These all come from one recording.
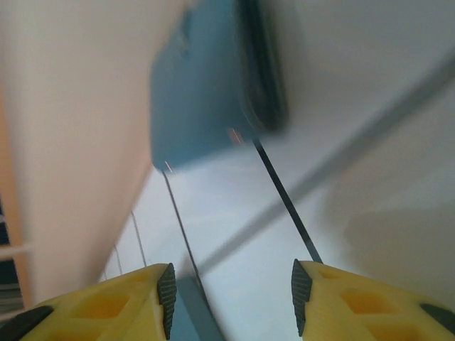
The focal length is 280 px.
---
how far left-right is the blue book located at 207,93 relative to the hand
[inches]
left by 0.5 inches
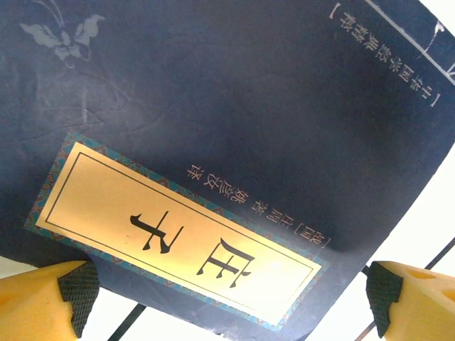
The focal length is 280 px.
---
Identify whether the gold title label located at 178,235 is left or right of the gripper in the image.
left
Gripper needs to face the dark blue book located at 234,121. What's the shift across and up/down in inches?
right by 0.0 inches, up by 1.9 inches
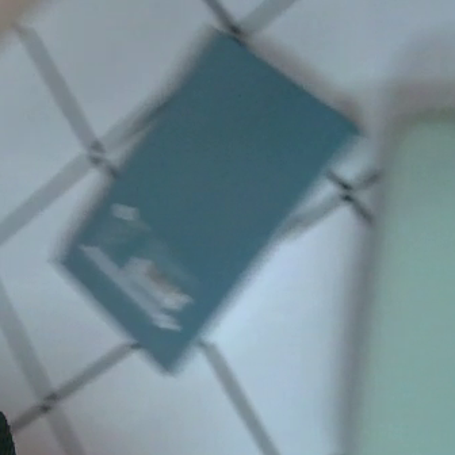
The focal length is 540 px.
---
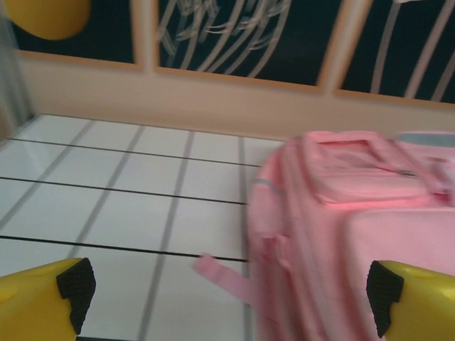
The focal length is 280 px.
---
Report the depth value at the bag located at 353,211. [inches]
10.4 inches
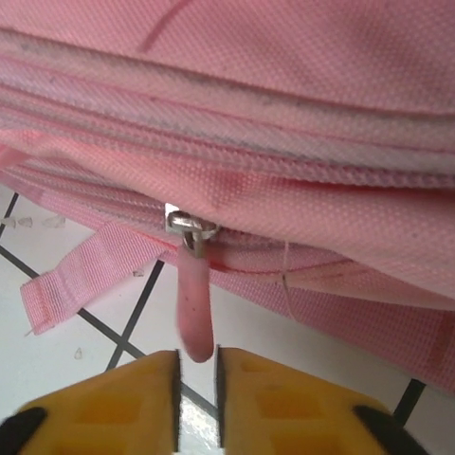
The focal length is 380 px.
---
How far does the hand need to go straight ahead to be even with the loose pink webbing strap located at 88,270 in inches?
3.2 inches
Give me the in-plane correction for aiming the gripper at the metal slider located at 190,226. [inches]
left by 0.1 inches, up by 1.5 inches
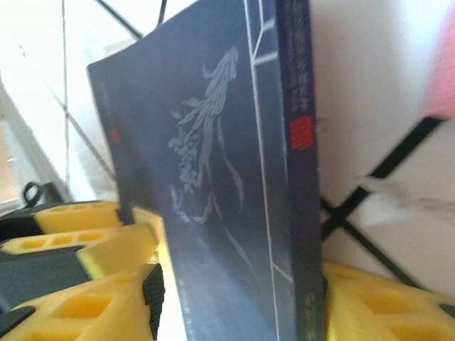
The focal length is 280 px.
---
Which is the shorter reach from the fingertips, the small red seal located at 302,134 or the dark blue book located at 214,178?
the dark blue book
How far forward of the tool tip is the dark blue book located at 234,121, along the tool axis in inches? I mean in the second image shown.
0.6 inches
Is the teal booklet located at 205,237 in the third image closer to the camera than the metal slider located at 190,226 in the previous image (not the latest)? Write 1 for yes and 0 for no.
0
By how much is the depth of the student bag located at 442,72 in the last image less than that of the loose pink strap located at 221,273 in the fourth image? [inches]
10.3 inches
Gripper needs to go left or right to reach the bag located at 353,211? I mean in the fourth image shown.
right
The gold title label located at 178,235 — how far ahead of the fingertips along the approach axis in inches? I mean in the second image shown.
0.2 inches
